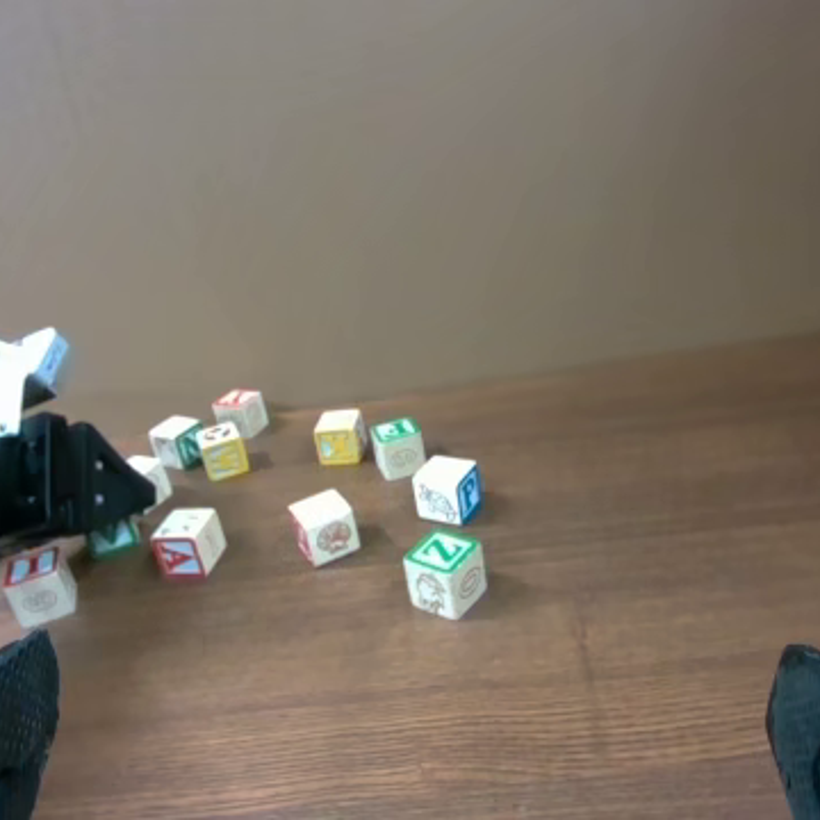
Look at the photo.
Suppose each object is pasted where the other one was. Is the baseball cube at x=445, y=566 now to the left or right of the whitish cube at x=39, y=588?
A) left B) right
A) left
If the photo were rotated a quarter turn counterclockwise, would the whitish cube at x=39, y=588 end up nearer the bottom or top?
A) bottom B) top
A) bottom
